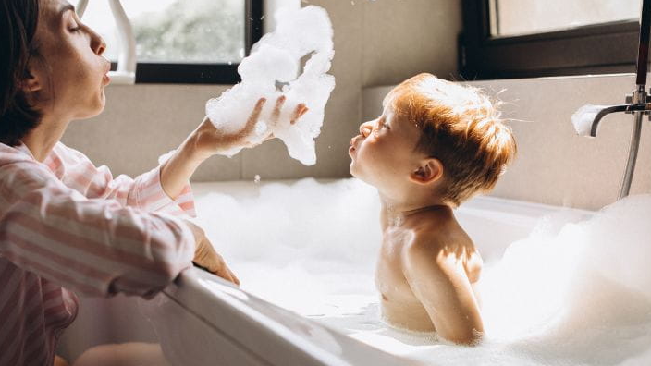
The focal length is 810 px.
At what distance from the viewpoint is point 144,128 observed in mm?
2288

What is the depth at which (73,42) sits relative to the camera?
119cm

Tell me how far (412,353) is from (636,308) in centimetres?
49

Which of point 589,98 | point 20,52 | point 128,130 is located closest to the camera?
point 20,52

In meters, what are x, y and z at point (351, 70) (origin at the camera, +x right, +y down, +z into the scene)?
(0.08, -0.35, 2.51)

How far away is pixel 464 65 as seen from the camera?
2.59 m

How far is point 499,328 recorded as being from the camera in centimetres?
137

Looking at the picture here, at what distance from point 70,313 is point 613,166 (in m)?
1.11

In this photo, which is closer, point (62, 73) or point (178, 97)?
point (62, 73)

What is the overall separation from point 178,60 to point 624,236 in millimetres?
1551

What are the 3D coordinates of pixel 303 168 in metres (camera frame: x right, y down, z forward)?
(-0.07, -0.04, 2.50)

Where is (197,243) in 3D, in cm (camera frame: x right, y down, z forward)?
(-18, 8, 111)

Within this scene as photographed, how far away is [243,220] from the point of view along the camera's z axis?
206 cm

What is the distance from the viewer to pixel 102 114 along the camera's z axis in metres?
2.20

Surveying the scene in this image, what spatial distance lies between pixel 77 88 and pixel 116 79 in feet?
3.37

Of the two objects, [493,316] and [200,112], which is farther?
[200,112]

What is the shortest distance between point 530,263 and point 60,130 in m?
0.89

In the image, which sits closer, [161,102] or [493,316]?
[493,316]

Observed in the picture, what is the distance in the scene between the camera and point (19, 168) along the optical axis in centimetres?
92

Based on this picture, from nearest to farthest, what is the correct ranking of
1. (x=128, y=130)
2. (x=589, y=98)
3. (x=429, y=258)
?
(x=429, y=258) → (x=589, y=98) → (x=128, y=130)

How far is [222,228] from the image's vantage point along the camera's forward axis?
2027 millimetres

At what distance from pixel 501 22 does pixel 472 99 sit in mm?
1132

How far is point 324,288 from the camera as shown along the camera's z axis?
1824mm
